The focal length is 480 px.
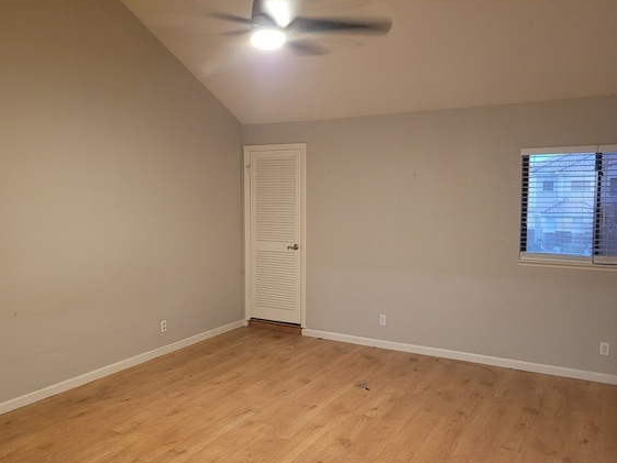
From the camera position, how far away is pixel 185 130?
4.91 metres

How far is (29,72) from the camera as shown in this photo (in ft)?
11.3

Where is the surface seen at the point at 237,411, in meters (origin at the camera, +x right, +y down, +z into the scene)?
(-0.52, 1.32, 3.47)

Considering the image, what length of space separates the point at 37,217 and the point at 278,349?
262 centimetres

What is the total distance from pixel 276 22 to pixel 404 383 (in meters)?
2.99

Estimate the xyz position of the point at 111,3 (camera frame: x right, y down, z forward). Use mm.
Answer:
(-1660, -1918, 4037)

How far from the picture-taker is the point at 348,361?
4.65 m

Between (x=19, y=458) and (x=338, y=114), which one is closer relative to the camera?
(x=19, y=458)

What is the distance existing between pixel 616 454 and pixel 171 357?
3.65 meters

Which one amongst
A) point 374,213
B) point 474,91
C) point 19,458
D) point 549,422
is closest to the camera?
point 19,458

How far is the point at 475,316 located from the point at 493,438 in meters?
1.61

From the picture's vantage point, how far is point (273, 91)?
4.97 meters

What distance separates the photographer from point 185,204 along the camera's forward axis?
16.2 feet

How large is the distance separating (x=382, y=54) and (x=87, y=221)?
2813 mm

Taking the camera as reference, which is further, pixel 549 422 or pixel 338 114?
pixel 338 114

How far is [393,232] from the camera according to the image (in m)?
4.96

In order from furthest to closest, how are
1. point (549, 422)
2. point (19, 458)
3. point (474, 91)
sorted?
point (474, 91) > point (549, 422) > point (19, 458)

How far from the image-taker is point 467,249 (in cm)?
459

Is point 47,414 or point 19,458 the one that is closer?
point 19,458

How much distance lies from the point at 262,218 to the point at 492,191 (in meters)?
2.60

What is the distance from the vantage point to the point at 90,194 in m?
3.93

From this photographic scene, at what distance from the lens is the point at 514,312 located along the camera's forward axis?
14.5ft

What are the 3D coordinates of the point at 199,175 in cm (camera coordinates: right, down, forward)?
(-117, -60, 513)
